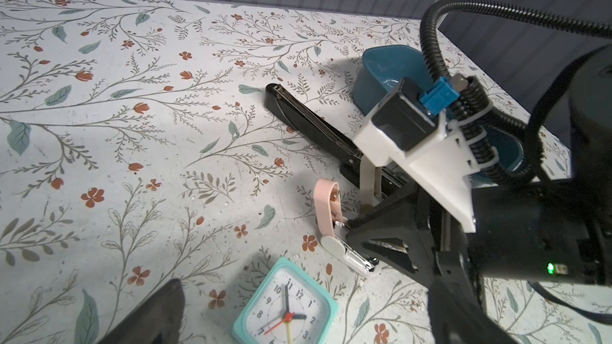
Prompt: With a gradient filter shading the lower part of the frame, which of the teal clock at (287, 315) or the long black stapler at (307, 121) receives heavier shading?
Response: the teal clock

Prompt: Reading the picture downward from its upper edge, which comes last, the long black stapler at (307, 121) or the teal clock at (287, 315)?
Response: the teal clock

